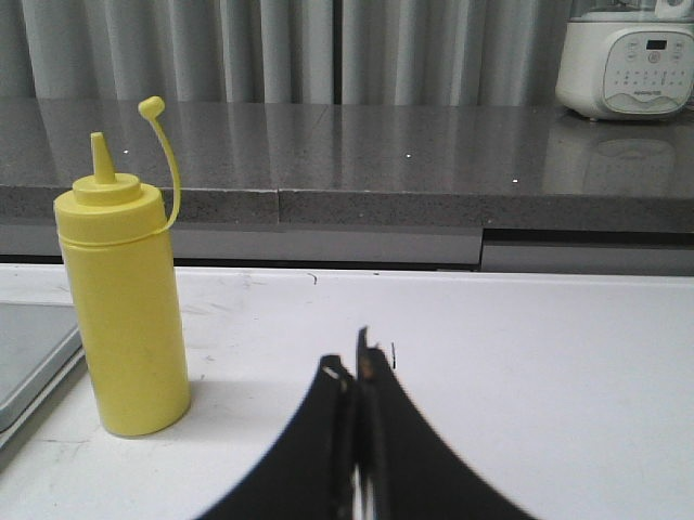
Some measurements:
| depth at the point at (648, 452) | 35.4 cm |
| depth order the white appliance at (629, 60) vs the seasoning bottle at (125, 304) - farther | the white appliance |
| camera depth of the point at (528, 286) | 56.8 cm |
